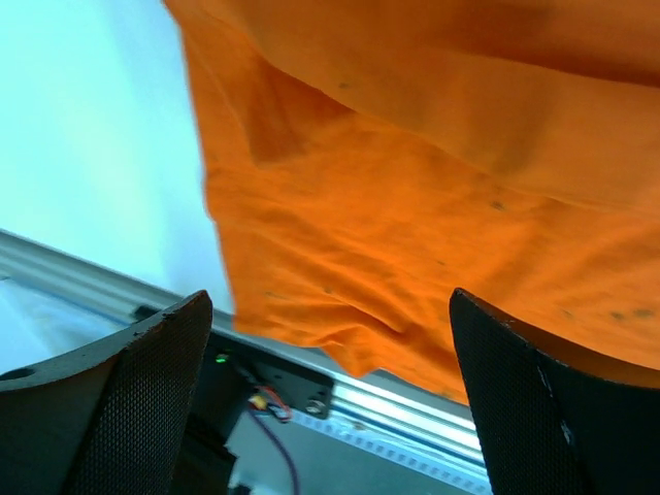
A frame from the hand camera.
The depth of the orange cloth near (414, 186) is 19 cm.
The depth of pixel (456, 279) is 21 cm.
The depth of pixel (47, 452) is 7 cm.
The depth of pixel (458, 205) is 18 cm.
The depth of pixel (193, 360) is 13 cm.
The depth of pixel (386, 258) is 22 cm.
